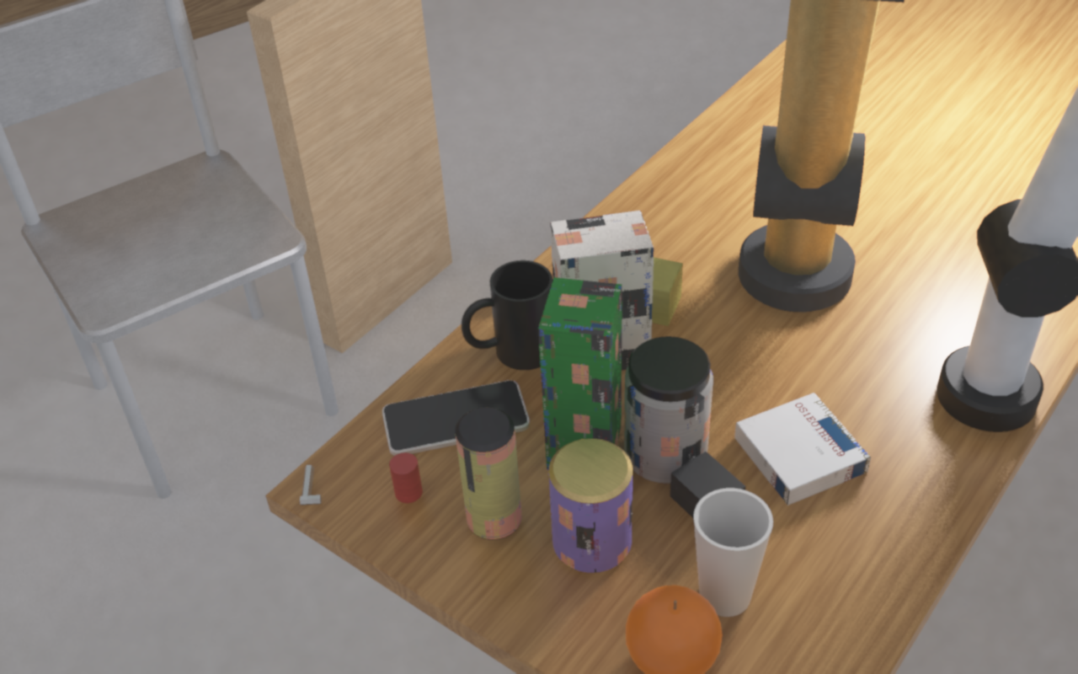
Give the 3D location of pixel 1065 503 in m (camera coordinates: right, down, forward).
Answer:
(1.016, 0.321, 2.332)

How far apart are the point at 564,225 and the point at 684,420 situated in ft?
0.797

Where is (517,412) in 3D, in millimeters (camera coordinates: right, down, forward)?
(-22, 78, 1257)

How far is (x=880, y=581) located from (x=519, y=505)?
13.27 inches

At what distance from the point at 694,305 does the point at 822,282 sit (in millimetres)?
144

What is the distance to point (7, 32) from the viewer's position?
2.136m

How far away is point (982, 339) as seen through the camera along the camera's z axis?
117.9cm

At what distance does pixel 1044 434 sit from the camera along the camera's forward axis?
2.462 meters

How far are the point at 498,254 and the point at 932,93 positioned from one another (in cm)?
144.1

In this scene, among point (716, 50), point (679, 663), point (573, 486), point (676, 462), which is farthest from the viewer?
point (716, 50)

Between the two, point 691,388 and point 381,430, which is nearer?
point 691,388

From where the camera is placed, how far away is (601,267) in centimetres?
120.2

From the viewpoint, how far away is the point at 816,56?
1.081 meters

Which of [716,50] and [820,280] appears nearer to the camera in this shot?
[820,280]

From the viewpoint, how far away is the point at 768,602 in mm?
1085

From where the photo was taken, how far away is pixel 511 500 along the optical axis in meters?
1.118

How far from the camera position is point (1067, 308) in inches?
53.06
